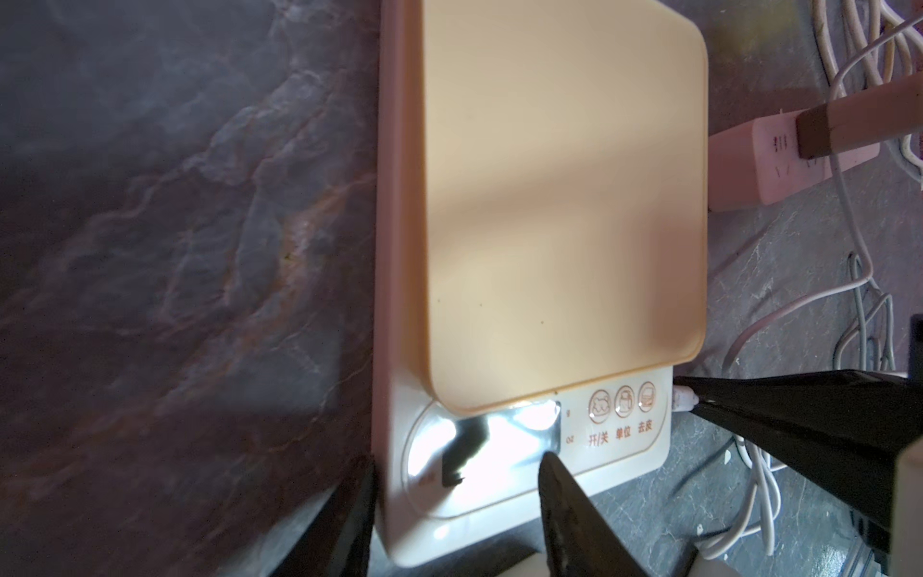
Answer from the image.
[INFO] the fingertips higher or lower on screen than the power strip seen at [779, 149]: lower
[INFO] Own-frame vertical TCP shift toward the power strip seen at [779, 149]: up
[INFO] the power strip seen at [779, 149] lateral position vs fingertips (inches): right 7
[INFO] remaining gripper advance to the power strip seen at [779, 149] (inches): 5
